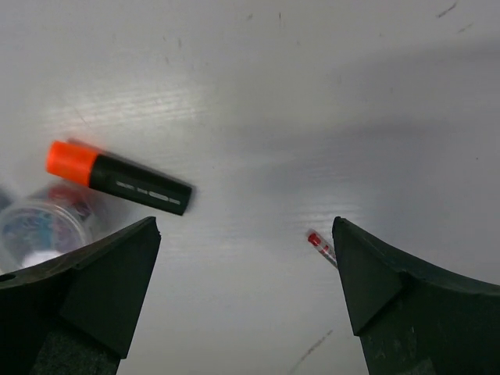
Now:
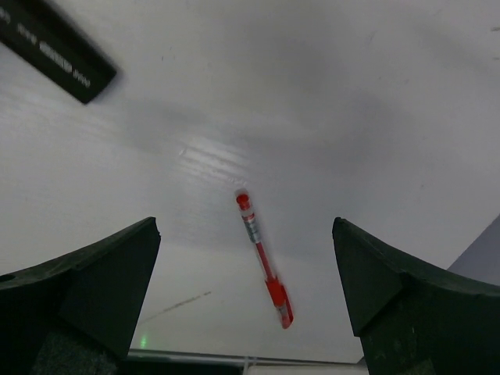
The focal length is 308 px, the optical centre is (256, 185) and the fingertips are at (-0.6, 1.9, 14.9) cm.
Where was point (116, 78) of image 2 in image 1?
[193, 192]
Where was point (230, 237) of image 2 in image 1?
[323, 272]
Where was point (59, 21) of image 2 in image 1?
[154, 176]
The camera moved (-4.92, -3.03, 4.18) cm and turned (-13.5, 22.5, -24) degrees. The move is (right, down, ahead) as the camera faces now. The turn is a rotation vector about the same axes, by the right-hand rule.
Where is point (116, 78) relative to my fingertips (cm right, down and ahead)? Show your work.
Same point in image 1: (193, 192)
Lens distortion: small
Without the rotation = (193, 192) rotated by (13.5, -22.5, 24) degrees = (67, 52)
Parallax in x = 67 - 116 = -49 px
Pixels from centre = 67 - 256 = -189 px
Depth = (focal length · move right - pixels from centre · move ahead) / parallax = (308 · (-4.92) - (-189) · 4.18) / (-49) = (-1515.36 - (-790.02)) / (-49) = -725.34 / (-49) = 14.8 cm
Right of the camera = (x - centre x) · depth / focal length = (116 - 256) · 14.8 / 308 = -6.7 cm
Down from the camera = (y - centre y) · depth / focal length = (78 - 185) · 14.8 / 308 = -5.1 cm
Offset = (right, down, depth) - fingertips = (-6.7, -5.1, 14.8) - (-0.6, 1.9, 14.9) = (-6.1, -7.0, -0.1) cm
If I closed now, would that point be between the fingertips? no
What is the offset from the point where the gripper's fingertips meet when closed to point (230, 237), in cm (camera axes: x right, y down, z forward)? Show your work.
Same point in image 1: (323, 272)
Lens distortion: small
Without the rotation = (323, 272) rotated by (13.5, -22.5, 24) degrees = (178, 193)
Parallax in x = 178 - 230 = -52 px
Pixels from centre = 178 - 256 = -78 px
Depth = (focal length · move right - pixels from centre · move ahead) / parallax = (308 · (-4.92) - (-78) · 4.18) / (-52) = (-1515.36 - (-326.04)) / (-52) = -1189.32 / (-52) = 22.9 cm
Right of the camera = (x - centre x) · depth / focal length = (230 - 256) · 22.9 / 308 = -1.9 cm
Down from the camera = (y - centre y) · depth / focal length = (237 - 185) · 22.9 / 308 = 3.9 cm
Offset = (right, down, depth) - fingertips = (-1.9, 3.9, 22.9) - (-0.6, 1.9, 14.9) = (-1.3, 2.0, 8.0) cm
If I closed now, would that point be between the fingertips? no
